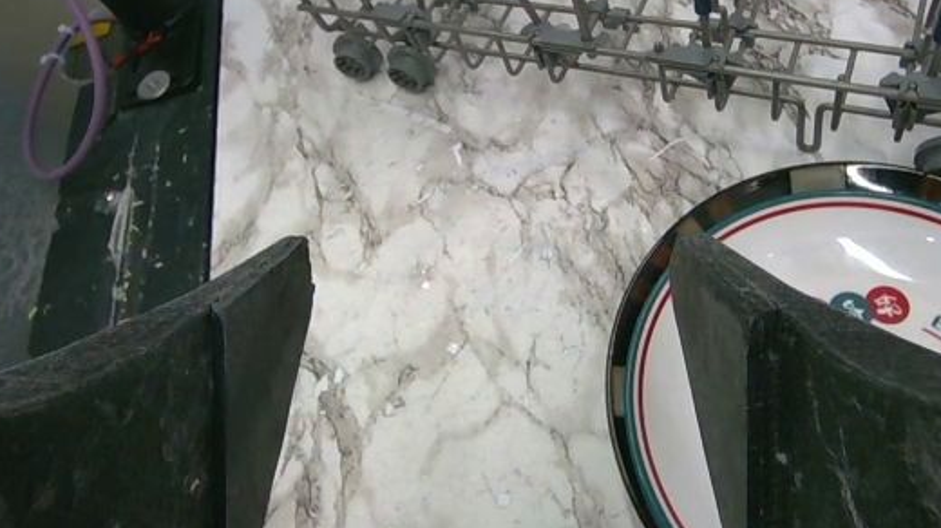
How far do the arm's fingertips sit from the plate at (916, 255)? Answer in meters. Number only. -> 0.260
